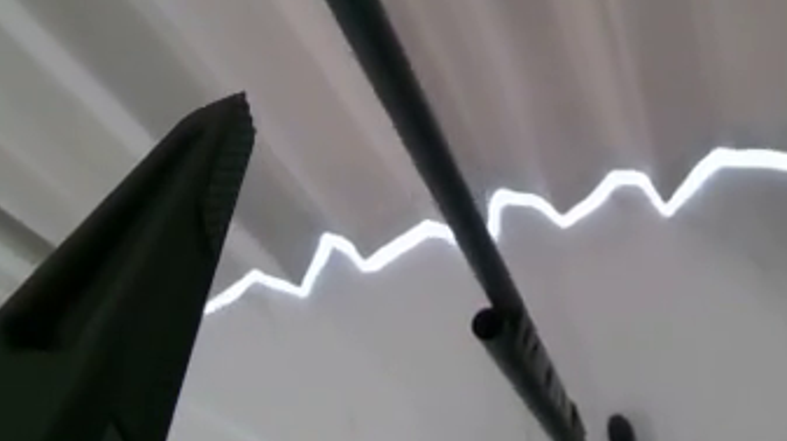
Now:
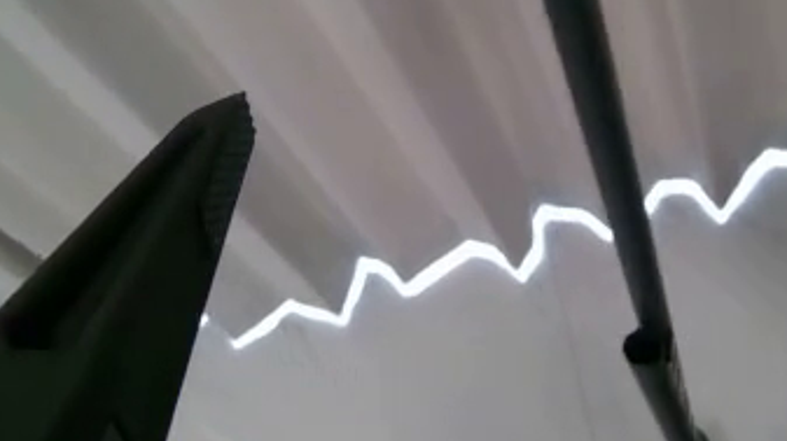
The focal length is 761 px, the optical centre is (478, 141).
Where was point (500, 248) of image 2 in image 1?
[457, 229]
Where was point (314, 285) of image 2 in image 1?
[277, 258]
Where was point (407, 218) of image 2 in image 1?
[368, 197]
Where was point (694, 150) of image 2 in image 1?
[641, 144]
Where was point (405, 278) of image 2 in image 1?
[365, 254]
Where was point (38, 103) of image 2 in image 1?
[11, 73]
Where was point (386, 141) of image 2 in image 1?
[345, 123]
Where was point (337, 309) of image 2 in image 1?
[298, 281]
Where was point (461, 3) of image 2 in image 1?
out of view
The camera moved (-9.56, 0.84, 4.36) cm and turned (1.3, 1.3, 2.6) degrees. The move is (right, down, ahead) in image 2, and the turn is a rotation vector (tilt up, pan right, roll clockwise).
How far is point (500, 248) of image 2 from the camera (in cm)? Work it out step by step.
Match in image 1: (457, 229)
Lens distortion: small
Without the rotation = (457, 229) rotated by (-1.3, -1.3, -2.6) degrees = (444, 248)
Disparity in x = 444 - 500 = -56 px
Pixels from centre = 444 - 478 = -34 px
Depth = (focal length · move right - pixels from centre · move ahead) / disparity = (761 · (-9.56) - (-34) · 4.36) / (-56) = (-7275.16 - (-148.24)) / (-56) = -7126.92 / (-56) = 127.3 cm
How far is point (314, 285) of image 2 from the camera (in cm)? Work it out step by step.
Match in image 1: (277, 258)
Lens distortion: small
Without the rotation = (277, 258) rotated by (-1.3, -1.3, -2.6) degrees = (264, 286)
Disparity in x = 264 - 314 = -50 px
Pixels from centre = 264 - 478 = -214 px
Depth = (focal length · move right - pixels from centre · move ahead) / disparity = (761 · (-9.56) - (-214) · 4.36) / (-50) = (-7275.16 - (-933.04)) / (-50) = -6342.12 / (-50) = 126.8 cm
